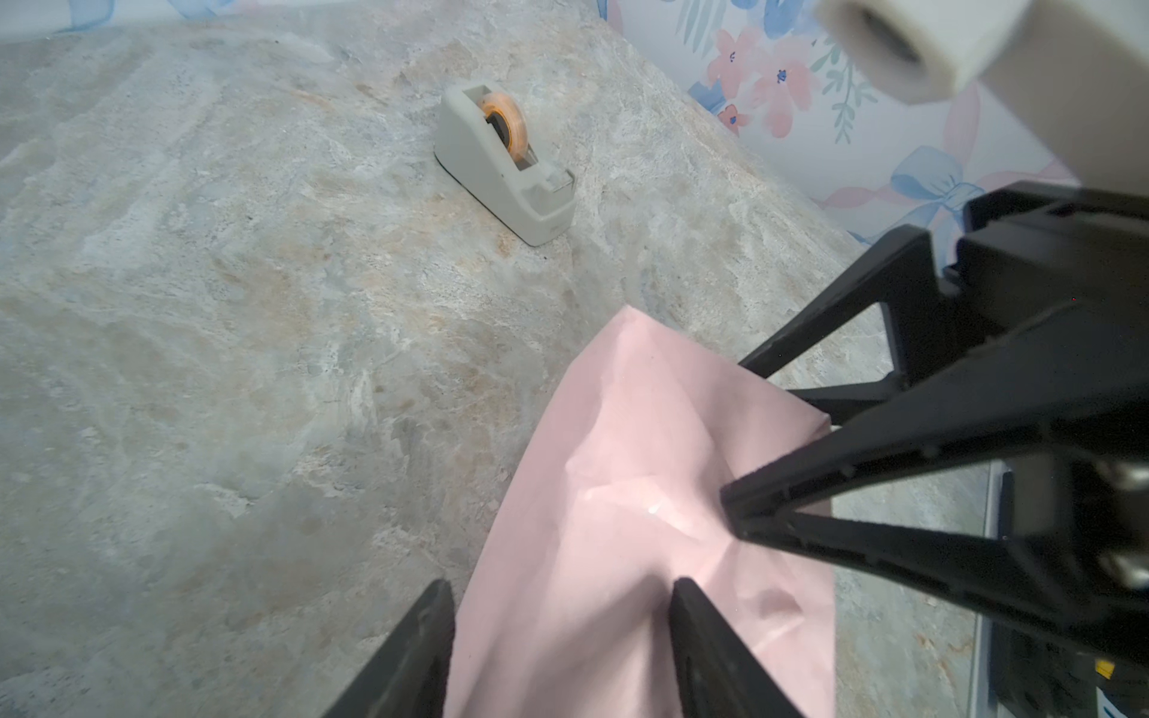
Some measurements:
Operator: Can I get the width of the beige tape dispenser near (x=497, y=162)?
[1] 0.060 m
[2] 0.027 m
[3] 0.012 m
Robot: [1]
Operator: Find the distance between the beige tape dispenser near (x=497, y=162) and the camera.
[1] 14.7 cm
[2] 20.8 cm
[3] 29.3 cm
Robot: [3]
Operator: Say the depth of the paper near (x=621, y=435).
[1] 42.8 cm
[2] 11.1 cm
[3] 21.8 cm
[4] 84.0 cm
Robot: [2]
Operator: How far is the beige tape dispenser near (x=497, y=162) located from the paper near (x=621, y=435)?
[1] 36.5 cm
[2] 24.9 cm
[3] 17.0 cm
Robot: [2]
